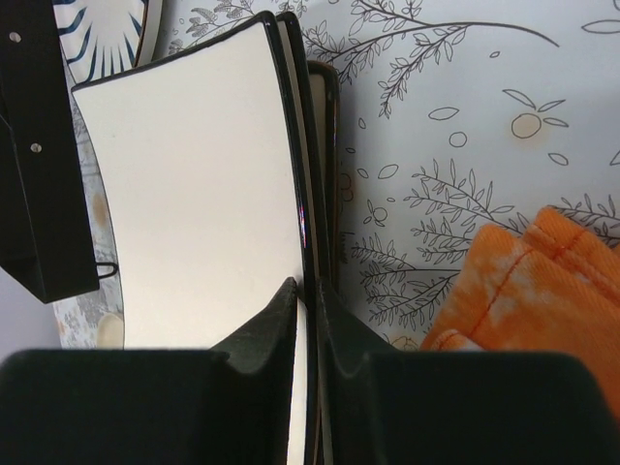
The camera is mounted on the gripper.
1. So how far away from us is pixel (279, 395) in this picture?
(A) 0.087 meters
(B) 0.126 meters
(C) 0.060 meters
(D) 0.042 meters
(A) 0.087 meters
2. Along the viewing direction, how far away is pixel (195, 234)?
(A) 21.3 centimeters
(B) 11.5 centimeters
(A) 21.3 centimeters
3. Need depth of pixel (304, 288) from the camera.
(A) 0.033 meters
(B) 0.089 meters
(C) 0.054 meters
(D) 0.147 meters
(D) 0.147 meters
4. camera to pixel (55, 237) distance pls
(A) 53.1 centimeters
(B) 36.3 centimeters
(B) 36.3 centimeters
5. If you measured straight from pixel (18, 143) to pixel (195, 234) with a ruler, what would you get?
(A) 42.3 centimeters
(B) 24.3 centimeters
(B) 24.3 centimeters
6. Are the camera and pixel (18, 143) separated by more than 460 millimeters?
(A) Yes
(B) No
(B) No
